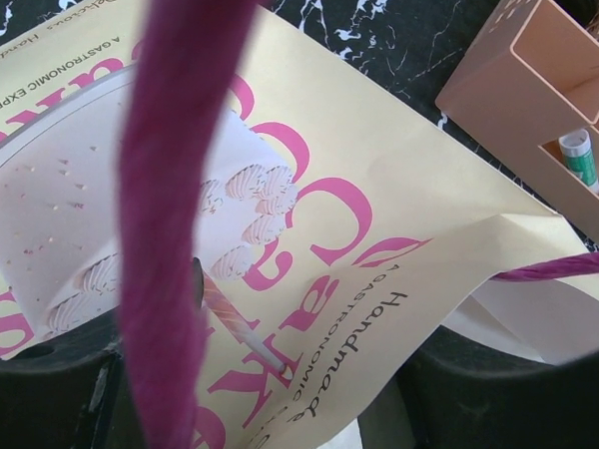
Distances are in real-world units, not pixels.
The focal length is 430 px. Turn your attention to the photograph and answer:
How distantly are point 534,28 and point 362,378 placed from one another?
0.35 metres

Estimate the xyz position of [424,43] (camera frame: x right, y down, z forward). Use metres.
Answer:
(0.112, -0.164, 0.395)

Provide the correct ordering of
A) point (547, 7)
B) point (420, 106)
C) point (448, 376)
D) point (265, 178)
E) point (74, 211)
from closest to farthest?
point (448, 376), point (74, 211), point (265, 178), point (547, 7), point (420, 106)

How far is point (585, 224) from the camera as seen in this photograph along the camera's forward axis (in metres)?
0.40

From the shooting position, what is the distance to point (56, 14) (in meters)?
0.30

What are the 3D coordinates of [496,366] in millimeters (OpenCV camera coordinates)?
(30, 22, 67)

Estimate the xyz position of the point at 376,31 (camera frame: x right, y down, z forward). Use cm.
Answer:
(6.7, -16.9, 38.1)

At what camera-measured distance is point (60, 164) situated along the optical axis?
0.455 feet

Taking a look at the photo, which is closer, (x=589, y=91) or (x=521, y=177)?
(x=589, y=91)

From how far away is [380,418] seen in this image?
99 mm

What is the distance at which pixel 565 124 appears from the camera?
1.077 feet

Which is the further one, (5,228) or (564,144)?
(564,144)

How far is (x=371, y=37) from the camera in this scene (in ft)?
1.24

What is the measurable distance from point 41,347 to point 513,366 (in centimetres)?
8.2

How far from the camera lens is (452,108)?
37.7 cm

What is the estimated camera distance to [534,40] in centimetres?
34.9

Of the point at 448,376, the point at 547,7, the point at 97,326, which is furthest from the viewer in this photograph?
the point at 547,7

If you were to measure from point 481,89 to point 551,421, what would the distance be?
34.6 centimetres

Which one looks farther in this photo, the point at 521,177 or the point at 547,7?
the point at 521,177

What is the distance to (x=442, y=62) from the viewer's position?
1.304 ft

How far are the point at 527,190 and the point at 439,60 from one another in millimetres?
142

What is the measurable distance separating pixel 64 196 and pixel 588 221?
422 mm

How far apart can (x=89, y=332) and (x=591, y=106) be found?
1.225 feet
